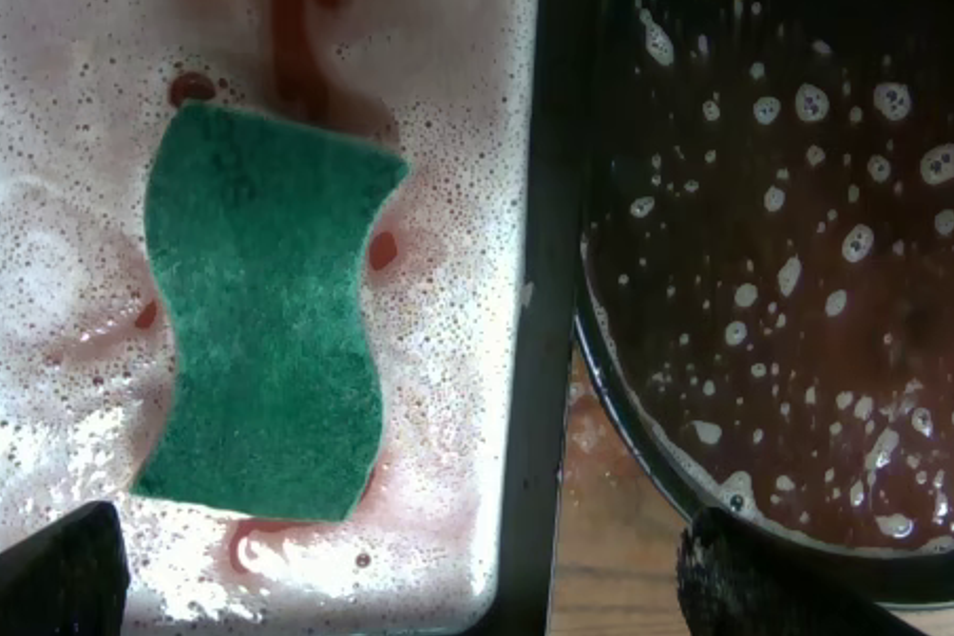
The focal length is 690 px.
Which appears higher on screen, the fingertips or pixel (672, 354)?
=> pixel (672, 354)
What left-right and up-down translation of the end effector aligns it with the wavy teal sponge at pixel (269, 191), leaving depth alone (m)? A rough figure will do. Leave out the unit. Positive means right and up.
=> [-0.04, +0.01]
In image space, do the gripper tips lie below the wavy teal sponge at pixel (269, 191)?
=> yes
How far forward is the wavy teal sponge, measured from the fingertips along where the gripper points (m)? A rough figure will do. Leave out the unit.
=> 0.12
